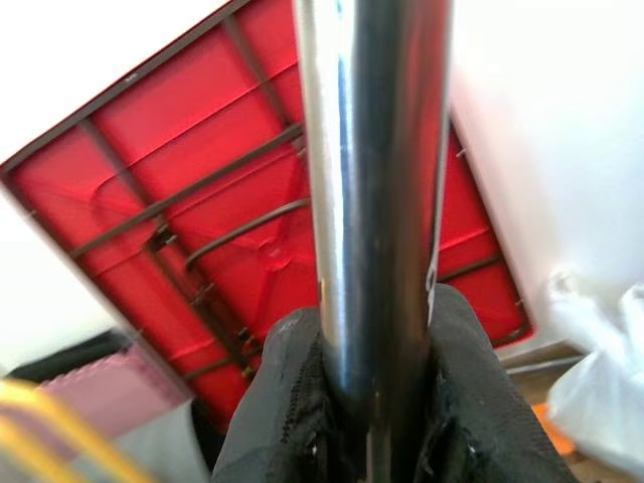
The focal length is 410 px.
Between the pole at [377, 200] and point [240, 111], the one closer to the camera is the pole at [377, 200].
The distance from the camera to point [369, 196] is 84 mm.
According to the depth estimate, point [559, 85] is 775 mm from the camera.
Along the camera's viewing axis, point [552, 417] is 870 mm out.
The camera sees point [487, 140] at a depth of 823 mm.
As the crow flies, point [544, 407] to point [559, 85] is 704 mm.
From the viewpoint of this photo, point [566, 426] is 851 mm away.
